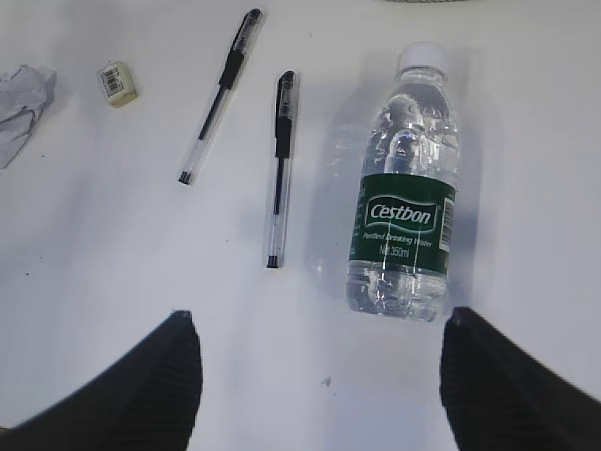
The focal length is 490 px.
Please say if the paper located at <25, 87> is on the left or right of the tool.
I'd say left.
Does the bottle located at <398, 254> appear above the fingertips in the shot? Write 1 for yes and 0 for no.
1.
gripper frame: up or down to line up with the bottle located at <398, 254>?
For pointing at the bottle located at <398, 254>, the required vertical shift in the gripper's frame is down.
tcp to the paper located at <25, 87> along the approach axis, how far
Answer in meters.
0.354 meters from the fingertips.
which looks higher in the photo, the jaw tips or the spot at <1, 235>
The spot at <1, 235> is higher in the photo.
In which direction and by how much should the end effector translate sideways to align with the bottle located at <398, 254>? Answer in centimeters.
4.8 centimeters right.
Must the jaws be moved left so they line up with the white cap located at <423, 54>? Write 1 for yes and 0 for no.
0
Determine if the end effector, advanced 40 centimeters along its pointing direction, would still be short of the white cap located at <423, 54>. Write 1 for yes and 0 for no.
0
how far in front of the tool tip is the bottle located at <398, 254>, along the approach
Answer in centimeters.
About 14.3 centimeters, forward only.
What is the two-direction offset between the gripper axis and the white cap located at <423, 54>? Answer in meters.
It's 0.072 meters right and 0.041 meters up in the gripper's frame.
